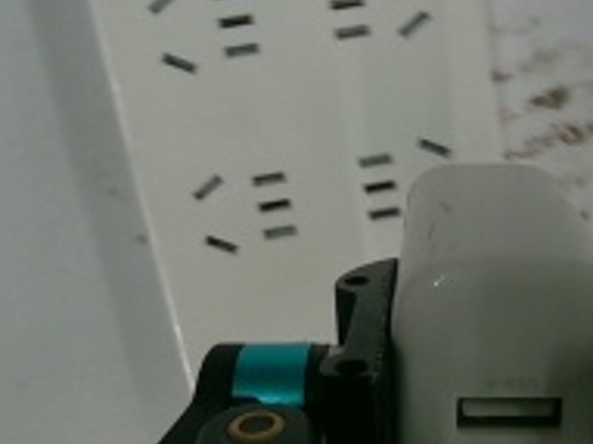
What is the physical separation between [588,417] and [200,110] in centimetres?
11.3

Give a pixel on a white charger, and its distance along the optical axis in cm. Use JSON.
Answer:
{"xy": [507, 383], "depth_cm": 8.1}

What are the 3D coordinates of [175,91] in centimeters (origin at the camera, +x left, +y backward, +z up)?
(2.6, -16.4, 2.9)

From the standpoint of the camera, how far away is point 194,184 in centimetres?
16.6

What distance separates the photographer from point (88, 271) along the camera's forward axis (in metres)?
0.201

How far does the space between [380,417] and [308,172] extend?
0.091 meters

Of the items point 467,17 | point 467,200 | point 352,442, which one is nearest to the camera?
point 352,442

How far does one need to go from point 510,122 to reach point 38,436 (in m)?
0.164

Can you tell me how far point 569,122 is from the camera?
182mm

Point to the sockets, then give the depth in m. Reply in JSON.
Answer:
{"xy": [253, 209], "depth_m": 0.165}

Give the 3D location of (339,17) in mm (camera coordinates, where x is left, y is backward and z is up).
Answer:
(-11, -158, 46)

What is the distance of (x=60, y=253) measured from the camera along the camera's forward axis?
0.659 ft

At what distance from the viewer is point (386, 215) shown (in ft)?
0.532

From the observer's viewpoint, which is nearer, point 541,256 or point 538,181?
point 541,256

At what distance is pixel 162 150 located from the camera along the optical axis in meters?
0.166

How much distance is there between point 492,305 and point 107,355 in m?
0.149

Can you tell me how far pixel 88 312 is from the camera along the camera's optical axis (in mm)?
203

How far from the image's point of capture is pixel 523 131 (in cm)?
18.4

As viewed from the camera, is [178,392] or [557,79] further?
[178,392]
